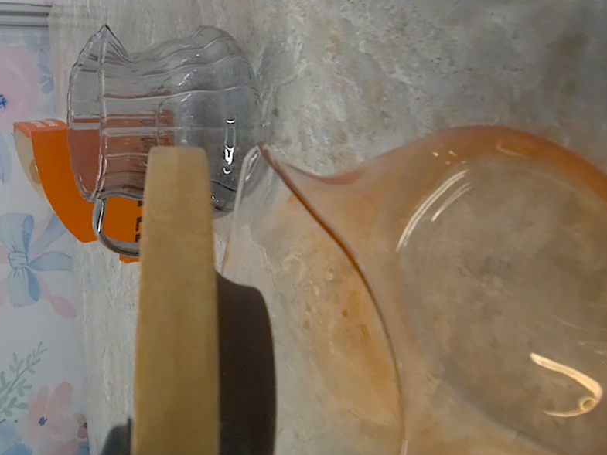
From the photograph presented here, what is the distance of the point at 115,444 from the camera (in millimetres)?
82

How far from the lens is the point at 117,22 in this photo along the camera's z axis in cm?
48.0

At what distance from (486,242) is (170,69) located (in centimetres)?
16.5

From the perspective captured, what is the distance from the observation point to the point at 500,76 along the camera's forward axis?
0.605 ft

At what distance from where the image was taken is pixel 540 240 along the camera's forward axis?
0.598 feet

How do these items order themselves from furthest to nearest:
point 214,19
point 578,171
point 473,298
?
point 214,19 > point 473,298 > point 578,171

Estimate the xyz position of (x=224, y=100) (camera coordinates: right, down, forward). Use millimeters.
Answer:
(-43, -63, 268)

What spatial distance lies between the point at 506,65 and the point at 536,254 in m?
0.056

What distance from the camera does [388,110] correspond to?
0.730ft

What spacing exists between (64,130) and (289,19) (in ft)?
0.585

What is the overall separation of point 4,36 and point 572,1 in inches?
34.75

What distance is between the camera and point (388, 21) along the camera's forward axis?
21.6 cm

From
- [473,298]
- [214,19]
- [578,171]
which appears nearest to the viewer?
[578,171]

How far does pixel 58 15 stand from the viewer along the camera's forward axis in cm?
69.6

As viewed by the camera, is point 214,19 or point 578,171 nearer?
point 578,171

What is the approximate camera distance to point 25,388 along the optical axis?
2.502 ft

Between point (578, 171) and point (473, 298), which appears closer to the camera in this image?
point (578, 171)

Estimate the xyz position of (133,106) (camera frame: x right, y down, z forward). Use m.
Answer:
(-0.086, -0.057, 0.246)

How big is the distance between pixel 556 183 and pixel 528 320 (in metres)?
0.043

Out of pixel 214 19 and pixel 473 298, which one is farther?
pixel 214 19

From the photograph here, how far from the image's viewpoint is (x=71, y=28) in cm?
63.7

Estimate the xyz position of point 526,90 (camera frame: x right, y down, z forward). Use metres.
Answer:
(0.066, -0.041, 0.180)

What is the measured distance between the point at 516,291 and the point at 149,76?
0.593 ft
